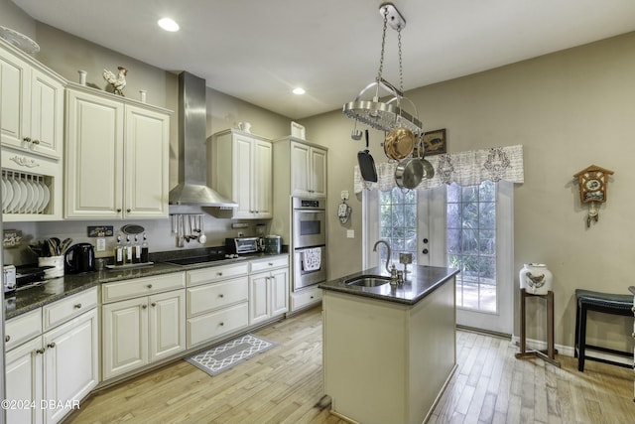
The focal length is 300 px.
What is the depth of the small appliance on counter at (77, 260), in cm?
260.9
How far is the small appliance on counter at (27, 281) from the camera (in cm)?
216.0
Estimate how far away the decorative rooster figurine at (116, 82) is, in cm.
278.9
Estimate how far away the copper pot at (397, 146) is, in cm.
228.3
